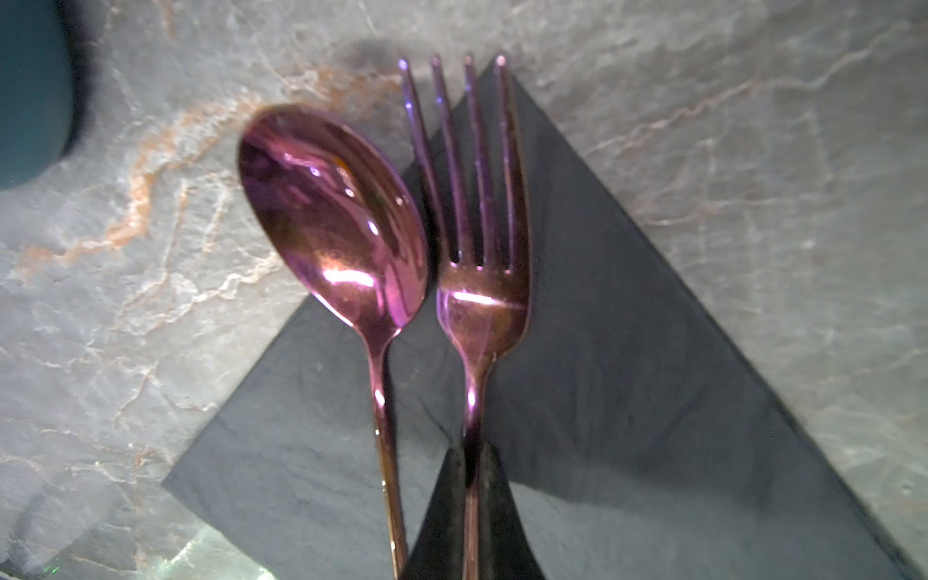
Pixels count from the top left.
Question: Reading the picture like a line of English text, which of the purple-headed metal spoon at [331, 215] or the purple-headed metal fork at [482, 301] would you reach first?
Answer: The purple-headed metal spoon.

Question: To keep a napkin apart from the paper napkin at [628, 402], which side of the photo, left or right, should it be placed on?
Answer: Left.

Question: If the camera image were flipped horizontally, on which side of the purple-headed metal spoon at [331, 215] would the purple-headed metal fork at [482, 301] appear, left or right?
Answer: Left.

